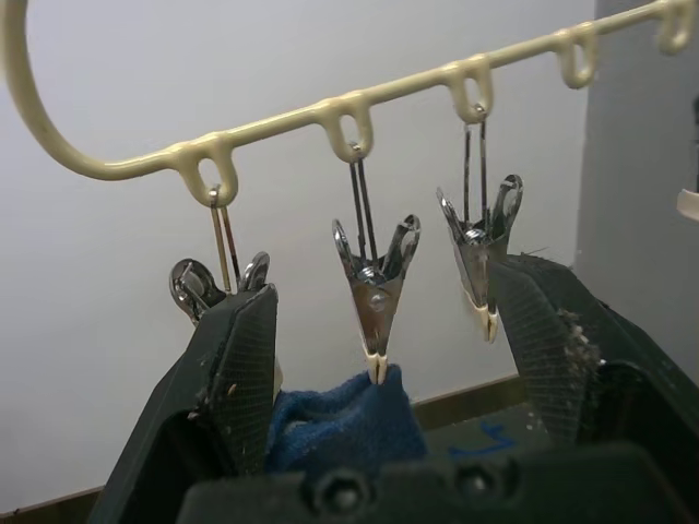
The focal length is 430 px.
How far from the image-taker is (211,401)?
6.5 centimetres

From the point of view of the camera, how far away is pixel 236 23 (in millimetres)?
622

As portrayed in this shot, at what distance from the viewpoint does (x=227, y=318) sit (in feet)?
0.270

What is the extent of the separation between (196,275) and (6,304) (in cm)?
74.8

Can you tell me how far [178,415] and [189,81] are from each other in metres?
0.681

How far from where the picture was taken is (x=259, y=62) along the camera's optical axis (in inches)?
25.53

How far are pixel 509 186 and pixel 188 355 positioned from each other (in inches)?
6.40

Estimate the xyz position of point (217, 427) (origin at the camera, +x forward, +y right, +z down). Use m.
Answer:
(0.066, -0.021, 0.025)

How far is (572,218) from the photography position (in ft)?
2.922

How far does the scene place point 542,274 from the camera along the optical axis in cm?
8.3

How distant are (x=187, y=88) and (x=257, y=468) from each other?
678mm

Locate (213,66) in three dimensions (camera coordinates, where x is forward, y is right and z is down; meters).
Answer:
(0.636, -0.207, -0.296)

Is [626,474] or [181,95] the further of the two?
[181,95]

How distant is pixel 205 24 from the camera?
2.014 feet

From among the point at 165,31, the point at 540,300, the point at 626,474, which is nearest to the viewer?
the point at 626,474

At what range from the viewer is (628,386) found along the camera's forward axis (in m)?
0.064

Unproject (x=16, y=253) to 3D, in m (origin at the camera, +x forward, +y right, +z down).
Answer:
(0.666, -0.526, -0.017)

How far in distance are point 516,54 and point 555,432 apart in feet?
0.619

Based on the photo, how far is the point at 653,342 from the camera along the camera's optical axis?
0.219ft

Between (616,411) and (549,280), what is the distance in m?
0.025

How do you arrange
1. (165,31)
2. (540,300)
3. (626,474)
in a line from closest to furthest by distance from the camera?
(626,474), (540,300), (165,31)

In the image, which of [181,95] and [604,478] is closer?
[604,478]
